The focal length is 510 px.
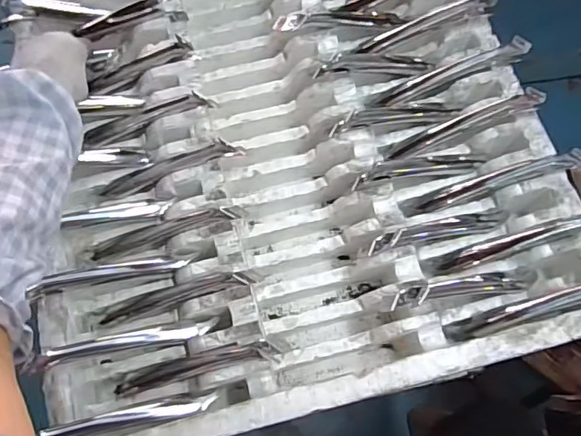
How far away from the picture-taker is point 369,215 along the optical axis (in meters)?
0.53

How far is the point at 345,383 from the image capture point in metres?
0.45

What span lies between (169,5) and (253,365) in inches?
17.13

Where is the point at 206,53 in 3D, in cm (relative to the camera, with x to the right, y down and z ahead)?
(-10.2, -19.8, 60.9)

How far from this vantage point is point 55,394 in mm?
445

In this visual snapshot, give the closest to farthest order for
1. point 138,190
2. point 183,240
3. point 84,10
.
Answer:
point 183,240 < point 138,190 < point 84,10

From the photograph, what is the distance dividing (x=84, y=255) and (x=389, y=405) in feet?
3.05

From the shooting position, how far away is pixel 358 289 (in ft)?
1.80

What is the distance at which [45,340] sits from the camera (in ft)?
1.51

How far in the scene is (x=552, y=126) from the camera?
1.66 metres

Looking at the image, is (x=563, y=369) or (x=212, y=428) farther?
(x=563, y=369)

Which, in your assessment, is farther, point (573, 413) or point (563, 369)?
point (563, 369)

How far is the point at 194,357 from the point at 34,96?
0.28 metres

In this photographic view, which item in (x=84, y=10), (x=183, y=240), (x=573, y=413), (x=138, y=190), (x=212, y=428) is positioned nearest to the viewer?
(x=212, y=428)

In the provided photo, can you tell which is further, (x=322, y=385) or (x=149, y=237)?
(x=149, y=237)

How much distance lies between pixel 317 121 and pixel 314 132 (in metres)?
0.01

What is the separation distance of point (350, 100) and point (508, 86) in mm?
177

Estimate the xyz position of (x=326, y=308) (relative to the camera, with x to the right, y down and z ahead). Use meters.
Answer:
(0.035, 0.091, 0.509)

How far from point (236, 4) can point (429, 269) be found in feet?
1.33

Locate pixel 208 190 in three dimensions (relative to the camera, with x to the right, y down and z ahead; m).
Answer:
(-0.087, -0.029, 0.531)

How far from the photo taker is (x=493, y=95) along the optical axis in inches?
22.81

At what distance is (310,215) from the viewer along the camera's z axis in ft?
1.77

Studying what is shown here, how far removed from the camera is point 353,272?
515mm
